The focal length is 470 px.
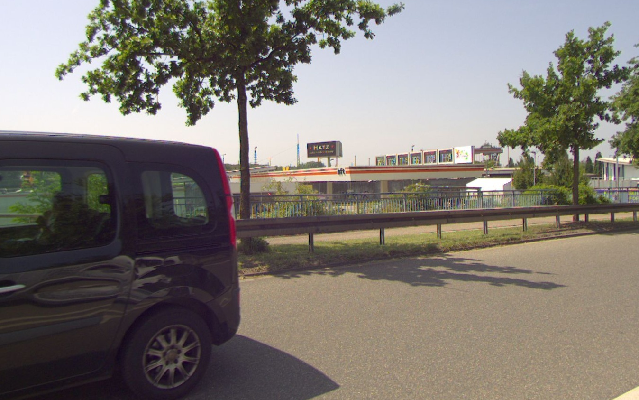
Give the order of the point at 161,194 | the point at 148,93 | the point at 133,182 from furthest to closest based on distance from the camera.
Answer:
the point at 148,93 → the point at 133,182 → the point at 161,194

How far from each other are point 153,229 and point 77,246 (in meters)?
0.53

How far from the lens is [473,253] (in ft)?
32.2

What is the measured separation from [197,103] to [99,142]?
307 inches

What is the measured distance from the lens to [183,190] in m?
3.28

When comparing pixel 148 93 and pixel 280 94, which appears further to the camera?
pixel 280 94

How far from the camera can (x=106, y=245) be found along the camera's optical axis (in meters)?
3.04

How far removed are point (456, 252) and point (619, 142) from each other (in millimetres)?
21097

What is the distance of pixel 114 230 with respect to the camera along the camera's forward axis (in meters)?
3.53

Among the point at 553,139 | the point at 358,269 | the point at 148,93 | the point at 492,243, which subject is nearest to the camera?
the point at 358,269

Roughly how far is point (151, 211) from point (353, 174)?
23328 millimetres

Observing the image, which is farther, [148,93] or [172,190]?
[148,93]

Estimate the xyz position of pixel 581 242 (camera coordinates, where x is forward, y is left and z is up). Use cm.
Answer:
(1186, -636, -98)

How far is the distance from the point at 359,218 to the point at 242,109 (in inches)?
125

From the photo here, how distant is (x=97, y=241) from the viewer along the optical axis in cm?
309

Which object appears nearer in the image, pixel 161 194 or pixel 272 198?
pixel 161 194

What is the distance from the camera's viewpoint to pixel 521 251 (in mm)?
10302

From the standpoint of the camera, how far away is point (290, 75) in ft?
32.0

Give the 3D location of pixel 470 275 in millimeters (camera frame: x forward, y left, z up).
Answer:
(7573, -2370, -1140)

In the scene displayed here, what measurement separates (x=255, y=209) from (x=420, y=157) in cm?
3170

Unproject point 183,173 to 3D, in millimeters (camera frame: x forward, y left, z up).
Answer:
(3225, 961, 179)

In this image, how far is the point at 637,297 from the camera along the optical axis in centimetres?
652

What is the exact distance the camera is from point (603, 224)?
1573 cm
